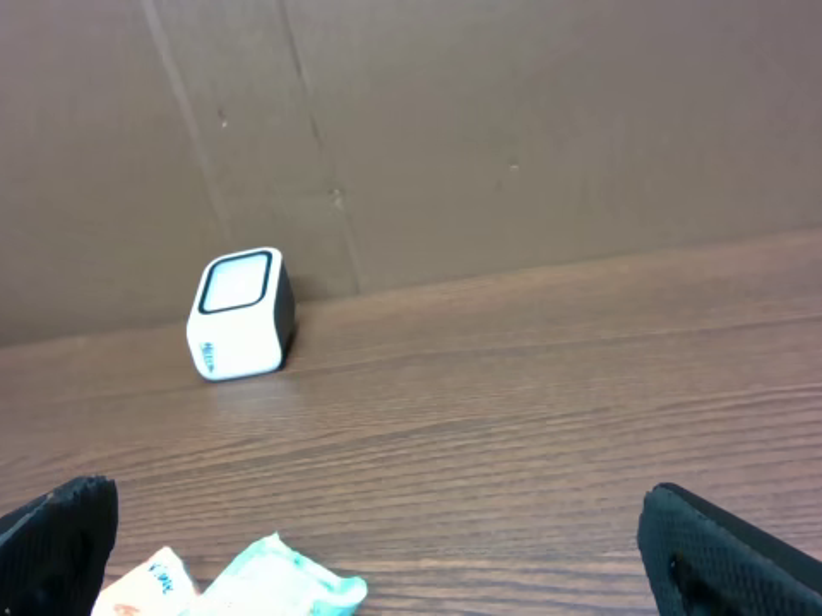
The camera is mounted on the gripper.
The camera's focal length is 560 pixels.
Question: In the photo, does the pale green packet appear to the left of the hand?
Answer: yes

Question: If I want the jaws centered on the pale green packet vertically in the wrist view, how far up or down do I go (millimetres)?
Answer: That's 174 mm down, gripper frame.

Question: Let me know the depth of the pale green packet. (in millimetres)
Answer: 281 mm or so.

